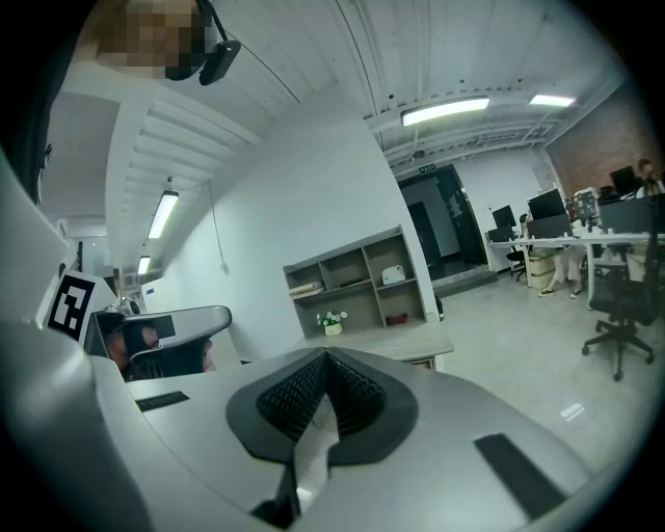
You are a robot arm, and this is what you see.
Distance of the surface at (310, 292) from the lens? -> 1.04 metres
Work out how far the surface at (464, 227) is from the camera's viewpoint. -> 2.85 metres
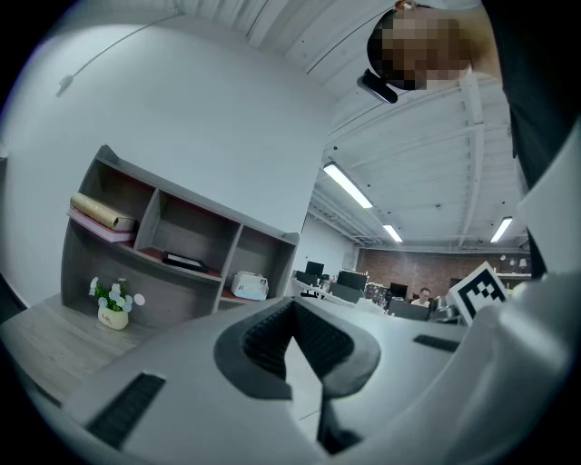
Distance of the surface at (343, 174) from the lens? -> 1.63 metres
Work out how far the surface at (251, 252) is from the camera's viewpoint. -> 0.59 metres
